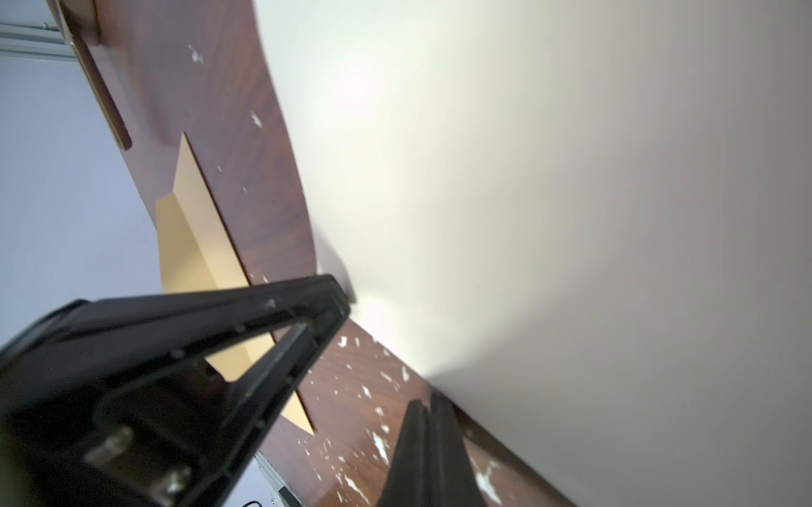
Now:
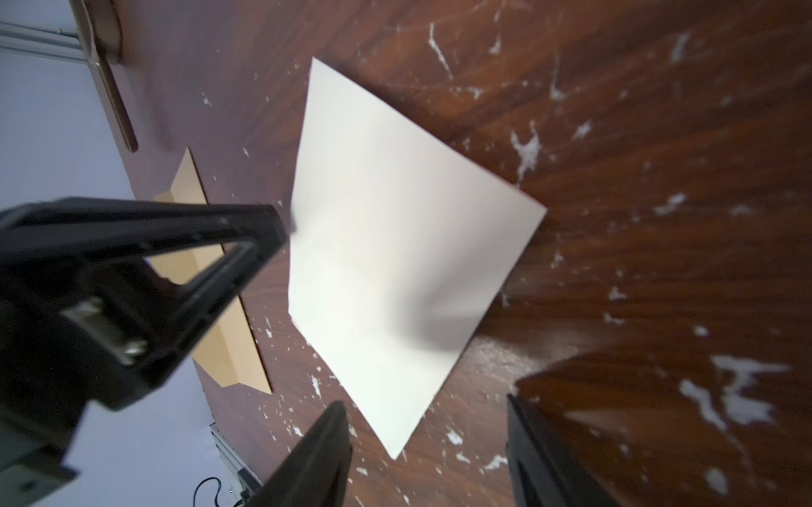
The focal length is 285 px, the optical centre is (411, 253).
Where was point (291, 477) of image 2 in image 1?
on the gripper
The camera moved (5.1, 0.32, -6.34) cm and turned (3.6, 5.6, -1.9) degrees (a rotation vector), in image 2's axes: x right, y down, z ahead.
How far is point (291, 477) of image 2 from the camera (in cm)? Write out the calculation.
In image 1: it moves with the camera, so can't triangulate
Depth by eye ~ 6.6 cm
